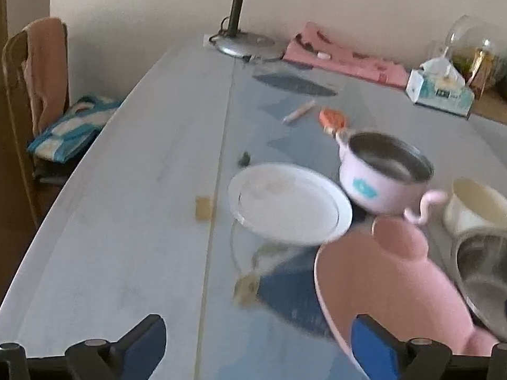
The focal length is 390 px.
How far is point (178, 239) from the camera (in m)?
0.425
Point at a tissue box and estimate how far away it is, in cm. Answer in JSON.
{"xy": [425, 89], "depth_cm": 88.0}
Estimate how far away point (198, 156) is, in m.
0.554
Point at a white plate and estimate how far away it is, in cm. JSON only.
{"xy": [285, 203], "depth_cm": 50.4}
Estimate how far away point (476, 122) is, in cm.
95.1
